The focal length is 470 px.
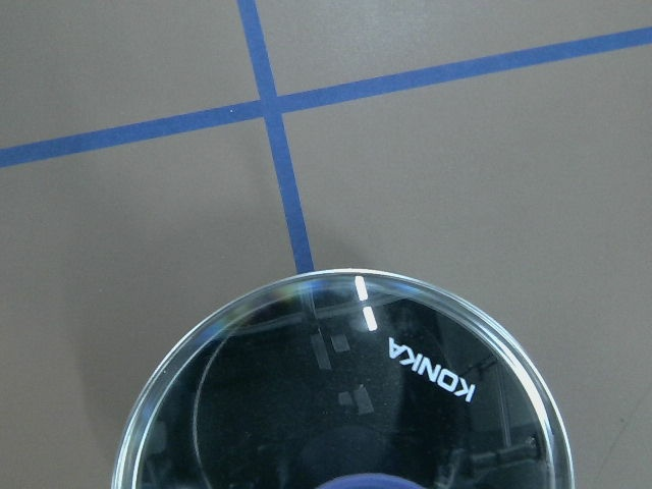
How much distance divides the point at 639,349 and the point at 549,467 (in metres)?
0.118

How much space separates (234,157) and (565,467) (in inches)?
8.81

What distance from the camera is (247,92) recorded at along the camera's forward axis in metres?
0.268

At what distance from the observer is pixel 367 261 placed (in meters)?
0.271

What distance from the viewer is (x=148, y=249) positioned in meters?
0.262

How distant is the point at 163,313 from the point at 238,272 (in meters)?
0.047

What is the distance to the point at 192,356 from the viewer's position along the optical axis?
209mm

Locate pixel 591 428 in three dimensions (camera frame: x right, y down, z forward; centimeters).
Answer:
(15.7, 10.7, 27.8)

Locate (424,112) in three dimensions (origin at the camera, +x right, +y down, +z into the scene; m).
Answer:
(0.057, -0.078, 0.275)

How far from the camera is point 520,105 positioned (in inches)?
11.00

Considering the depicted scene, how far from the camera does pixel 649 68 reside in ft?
0.937

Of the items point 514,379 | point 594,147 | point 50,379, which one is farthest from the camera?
point 594,147

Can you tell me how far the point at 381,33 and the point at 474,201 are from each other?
112mm

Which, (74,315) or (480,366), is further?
(74,315)

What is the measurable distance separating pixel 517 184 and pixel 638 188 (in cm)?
7.6

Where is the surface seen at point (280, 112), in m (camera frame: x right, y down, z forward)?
(-0.026, -0.076, 0.269)

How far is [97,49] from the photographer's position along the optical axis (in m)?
0.263

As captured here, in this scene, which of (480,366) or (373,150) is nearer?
(480,366)

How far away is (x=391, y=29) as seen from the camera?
27.5cm

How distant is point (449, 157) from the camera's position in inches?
10.85

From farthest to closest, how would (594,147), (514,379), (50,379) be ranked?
1. (594,147)
2. (50,379)
3. (514,379)

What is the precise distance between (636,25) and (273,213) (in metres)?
0.248
